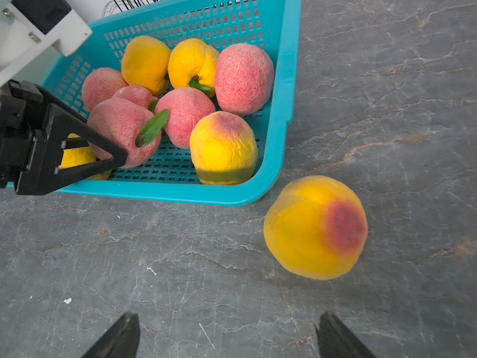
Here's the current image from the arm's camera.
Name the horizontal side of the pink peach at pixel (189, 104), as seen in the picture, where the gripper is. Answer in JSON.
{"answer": "right"}
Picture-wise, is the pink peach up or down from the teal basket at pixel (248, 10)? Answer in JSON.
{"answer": "down"}
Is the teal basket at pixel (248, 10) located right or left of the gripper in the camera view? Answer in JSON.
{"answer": "right"}
